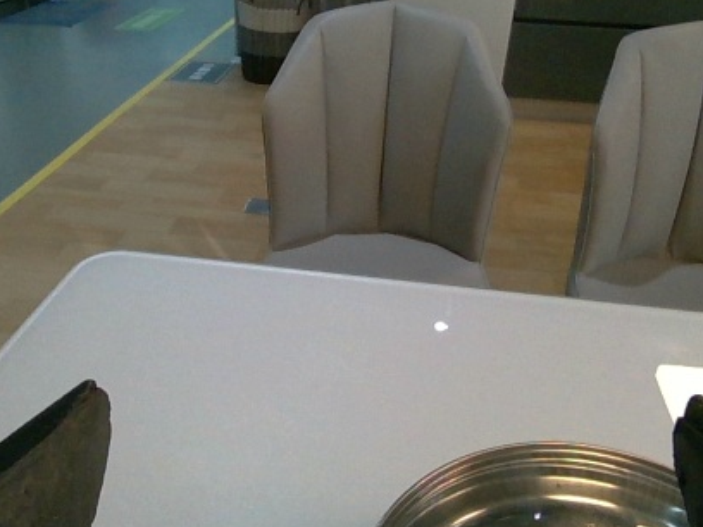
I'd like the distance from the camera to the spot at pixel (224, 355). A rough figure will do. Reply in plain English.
The depth at the spot at pixel (224, 355) is 0.7 m.

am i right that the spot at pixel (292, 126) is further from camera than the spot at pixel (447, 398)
Yes

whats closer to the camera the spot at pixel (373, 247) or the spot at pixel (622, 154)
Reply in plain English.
For the spot at pixel (373, 247) versus the spot at pixel (622, 154), closer to the camera is the spot at pixel (622, 154).

